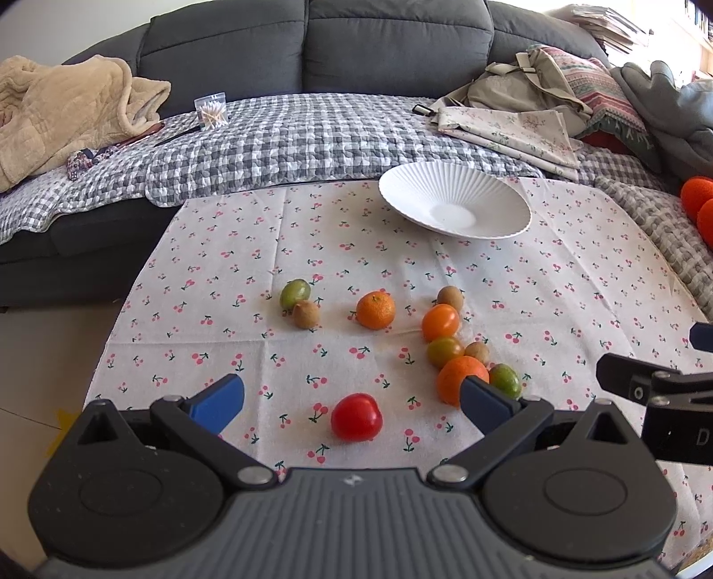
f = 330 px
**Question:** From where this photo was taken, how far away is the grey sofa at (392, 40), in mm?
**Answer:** around 766 mm

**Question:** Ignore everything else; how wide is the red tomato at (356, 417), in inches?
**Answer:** around 1.5 in

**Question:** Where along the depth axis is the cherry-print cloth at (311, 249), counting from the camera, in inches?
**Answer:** around 16.0 in

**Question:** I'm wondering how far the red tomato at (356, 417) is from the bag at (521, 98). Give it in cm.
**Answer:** around 87.7 cm

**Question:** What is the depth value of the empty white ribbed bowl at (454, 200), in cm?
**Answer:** around 47.2 cm

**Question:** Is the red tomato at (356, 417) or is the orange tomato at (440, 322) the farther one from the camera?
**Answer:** the orange tomato

